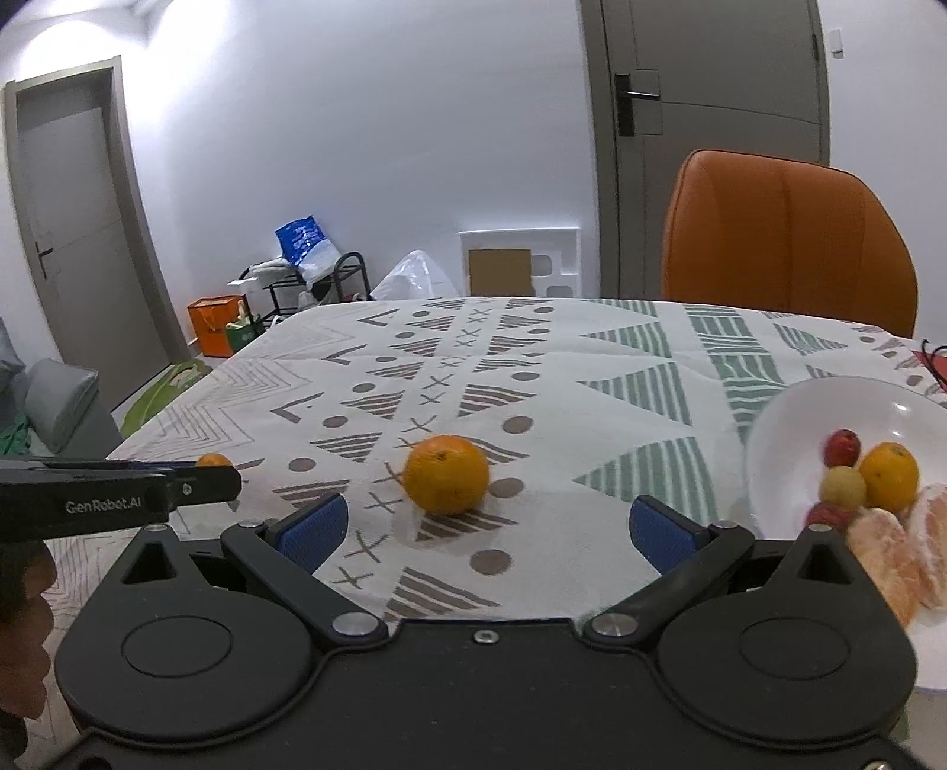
From the image, the width of the larger orange is estimated at 44 millimeters.
The distance from the camera to the larger orange comes out to 204 millimeters.
The 3D distance between the white bowl seen at (794, 427) and the larger orange seen at (447, 481) comes to 185 millimeters.
